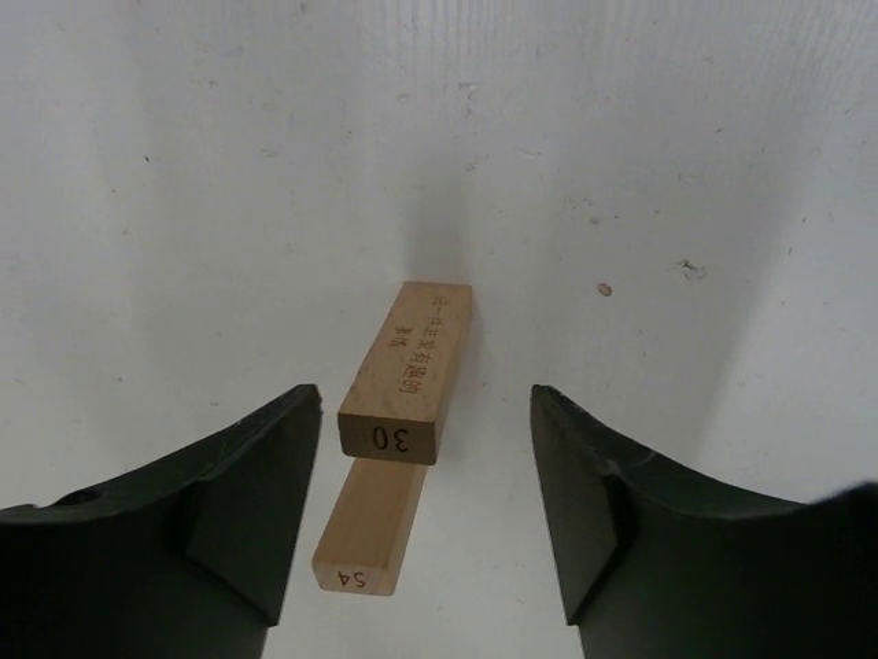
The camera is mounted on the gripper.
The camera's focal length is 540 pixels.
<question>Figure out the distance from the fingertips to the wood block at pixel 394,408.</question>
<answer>Close to 1.8 cm.</answer>
